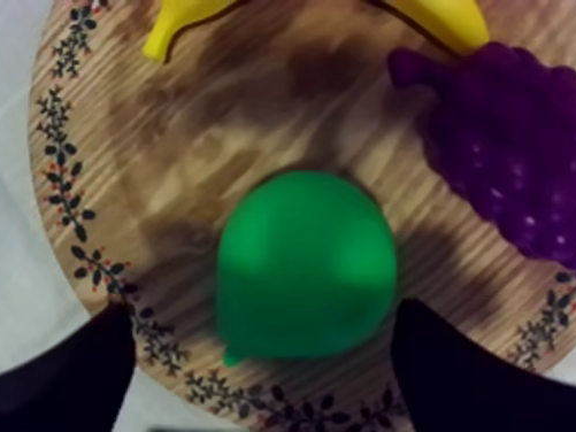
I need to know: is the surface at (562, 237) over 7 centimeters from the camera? yes
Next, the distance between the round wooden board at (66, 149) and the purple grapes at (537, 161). I'd say 19.7 centimeters.
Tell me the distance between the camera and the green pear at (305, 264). Roughly 13.4 centimeters.
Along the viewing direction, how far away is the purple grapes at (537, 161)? Roughly 12.7 centimeters.
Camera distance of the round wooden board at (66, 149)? The camera is 19.2 centimeters from the round wooden board at (66, 149).
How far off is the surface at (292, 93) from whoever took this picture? The depth is 18.5 centimeters.
